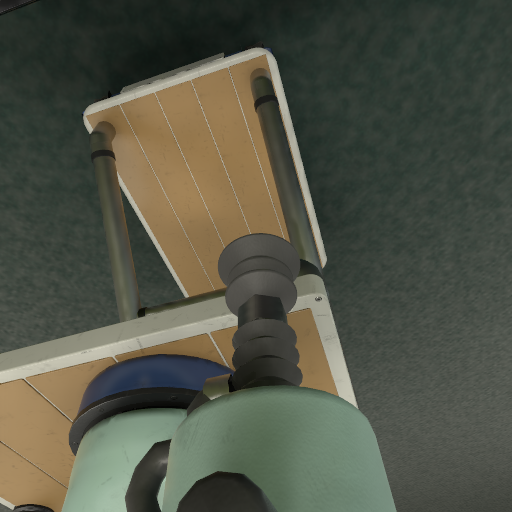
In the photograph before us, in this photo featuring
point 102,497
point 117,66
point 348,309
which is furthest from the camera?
point 348,309

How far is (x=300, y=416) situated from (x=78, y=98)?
128.8 cm

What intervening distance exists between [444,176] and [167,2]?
98.0cm

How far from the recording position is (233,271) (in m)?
0.115

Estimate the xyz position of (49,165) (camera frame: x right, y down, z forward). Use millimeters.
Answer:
(-638, -280, 1275)

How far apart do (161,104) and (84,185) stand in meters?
0.451

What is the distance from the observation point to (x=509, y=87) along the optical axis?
1192 millimetres

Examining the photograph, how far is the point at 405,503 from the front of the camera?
3073mm

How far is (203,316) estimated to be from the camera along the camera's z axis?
1.115 ft

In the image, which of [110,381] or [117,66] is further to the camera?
[117,66]

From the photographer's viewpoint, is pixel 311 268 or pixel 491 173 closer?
pixel 311 268

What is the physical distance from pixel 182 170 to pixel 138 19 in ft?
1.267

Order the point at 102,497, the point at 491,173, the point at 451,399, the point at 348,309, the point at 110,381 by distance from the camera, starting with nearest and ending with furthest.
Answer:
the point at 102,497, the point at 110,381, the point at 491,173, the point at 348,309, the point at 451,399

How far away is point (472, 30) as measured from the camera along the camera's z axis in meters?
1.094

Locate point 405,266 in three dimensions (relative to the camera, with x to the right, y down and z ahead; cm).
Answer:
(58.1, 4.1, 160.4)

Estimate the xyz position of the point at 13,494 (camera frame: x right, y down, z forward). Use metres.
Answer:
(-0.300, 0.295, 0.511)

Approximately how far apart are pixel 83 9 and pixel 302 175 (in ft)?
2.286

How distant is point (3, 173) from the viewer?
1.285 metres

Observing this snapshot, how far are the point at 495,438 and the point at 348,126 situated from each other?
2289mm

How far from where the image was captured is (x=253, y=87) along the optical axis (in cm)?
94.9

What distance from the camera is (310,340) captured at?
0.354 m

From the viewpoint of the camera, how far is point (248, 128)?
1088mm
